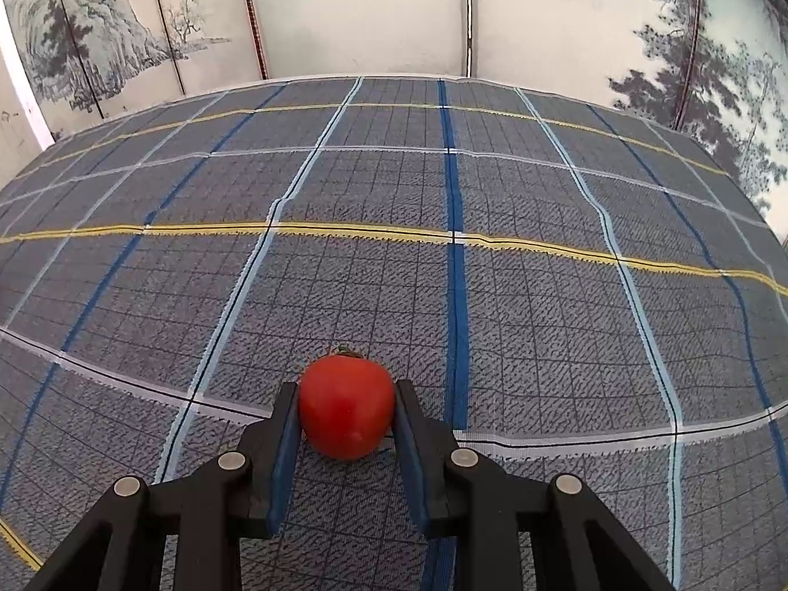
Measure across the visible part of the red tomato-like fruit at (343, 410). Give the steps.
Physical span ≈ 3.3 cm
Endpoints: (335, 458), (354, 357)
Span in the image = sqrt((354 - 335)^2 + (458 - 357)^2) = 103 px
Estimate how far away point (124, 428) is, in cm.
12.9
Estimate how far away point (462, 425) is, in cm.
11.9
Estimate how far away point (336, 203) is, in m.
0.213
